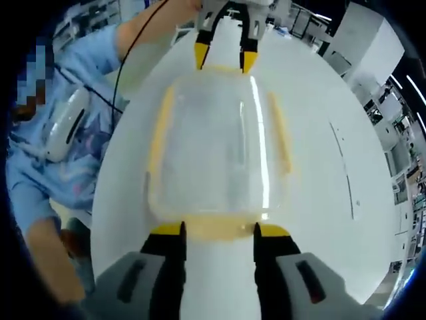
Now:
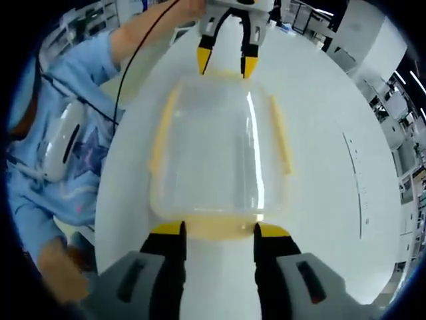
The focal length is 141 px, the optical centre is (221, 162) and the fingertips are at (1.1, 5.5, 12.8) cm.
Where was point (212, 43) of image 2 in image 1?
[209, 38]
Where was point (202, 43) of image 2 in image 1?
[200, 38]
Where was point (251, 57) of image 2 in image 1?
[251, 52]
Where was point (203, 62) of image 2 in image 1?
[201, 57]
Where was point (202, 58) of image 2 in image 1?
[200, 53]
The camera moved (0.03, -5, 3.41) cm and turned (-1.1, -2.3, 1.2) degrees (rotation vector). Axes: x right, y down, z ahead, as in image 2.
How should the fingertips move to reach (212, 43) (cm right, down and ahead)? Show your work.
In image 1: (209, 38)
Lens distortion: too large to triangulate
Depth ≈ 14.9 cm
Right of the camera ≈ -1.3 cm
Down from the camera ≈ -17.1 cm
From the fingertips = (right, down, depth) - fingertips = (-1.3, -17.1, 14.9) - (1.1, 5.5, 12.8) = (-2.4, -22.6, 2.1) cm
If I closed now, would that point be between the fingertips? no
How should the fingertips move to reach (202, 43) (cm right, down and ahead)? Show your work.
In image 1: (200, 38)
Lens distortion: too large to triangulate
Depth ≈ 14.7 cm
Right of the camera ≈ -2.7 cm
Down from the camera ≈ -17.2 cm
From the fingertips = (right, down, depth) - fingertips = (-2.7, -17.2, 14.7) - (1.1, 5.5, 12.8) = (-3.8, -22.7, 1.9) cm
If I closed now, would that point be between the fingertips? no
